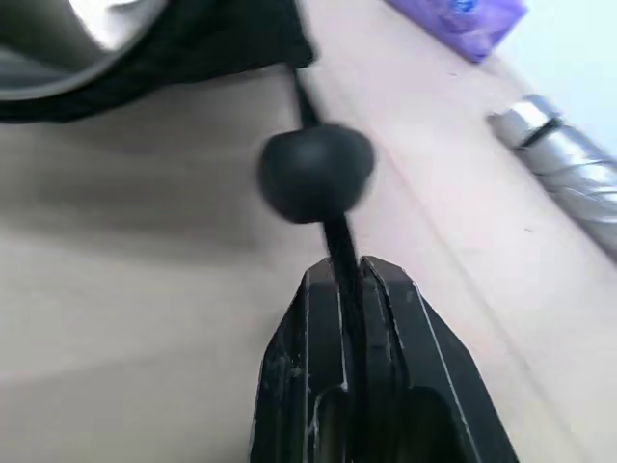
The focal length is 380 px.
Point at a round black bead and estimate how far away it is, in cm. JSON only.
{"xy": [315, 171], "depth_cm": 7.5}
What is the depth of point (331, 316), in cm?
7.0
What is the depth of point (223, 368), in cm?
8.6
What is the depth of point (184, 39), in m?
0.062
